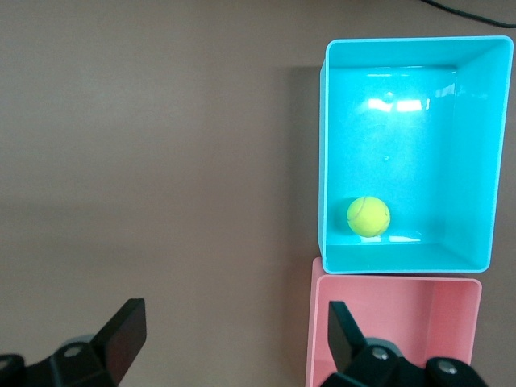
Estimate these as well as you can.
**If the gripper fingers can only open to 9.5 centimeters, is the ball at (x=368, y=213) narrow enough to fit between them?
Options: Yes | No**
Yes

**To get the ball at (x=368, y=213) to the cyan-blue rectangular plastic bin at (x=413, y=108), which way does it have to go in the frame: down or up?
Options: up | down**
up

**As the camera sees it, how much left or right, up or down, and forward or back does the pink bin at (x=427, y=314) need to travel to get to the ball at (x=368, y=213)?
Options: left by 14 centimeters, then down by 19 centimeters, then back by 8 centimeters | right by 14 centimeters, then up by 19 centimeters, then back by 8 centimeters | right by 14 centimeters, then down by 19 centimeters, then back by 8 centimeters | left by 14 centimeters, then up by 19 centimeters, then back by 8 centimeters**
left by 14 centimeters, then up by 19 centimeters, then back by 8 centimeters

